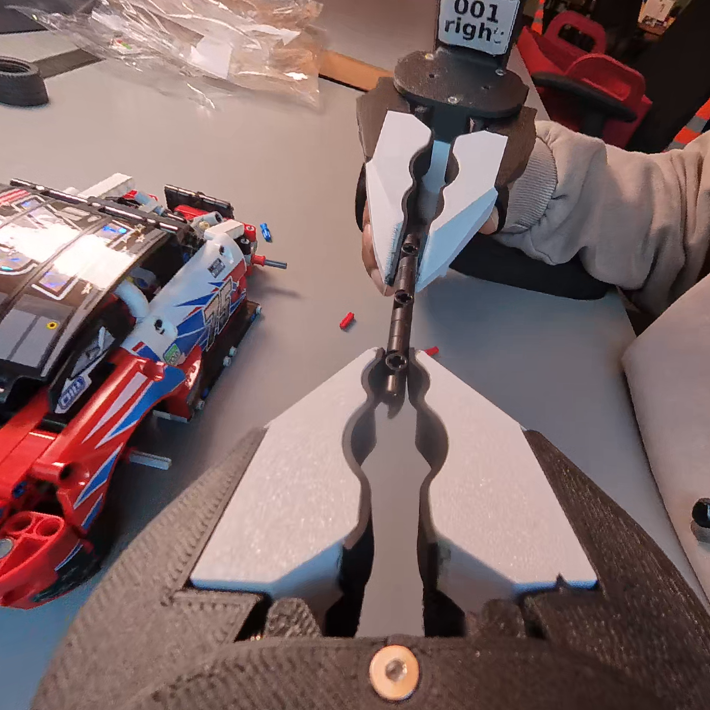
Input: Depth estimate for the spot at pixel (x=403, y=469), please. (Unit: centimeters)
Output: around 20.8 centimeters
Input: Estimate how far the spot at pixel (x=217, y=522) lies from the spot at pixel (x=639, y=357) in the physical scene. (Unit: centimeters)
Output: around 30.6 centimeters
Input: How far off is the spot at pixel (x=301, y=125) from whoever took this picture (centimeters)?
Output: around 50.9 centimeters
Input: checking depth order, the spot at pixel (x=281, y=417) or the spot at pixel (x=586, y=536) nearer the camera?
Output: the spot at pixel (x=586, y=536)
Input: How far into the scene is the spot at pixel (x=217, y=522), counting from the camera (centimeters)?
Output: around 7.4 centimeters
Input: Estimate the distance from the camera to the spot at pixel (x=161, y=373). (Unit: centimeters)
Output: around 17.8 centimeters
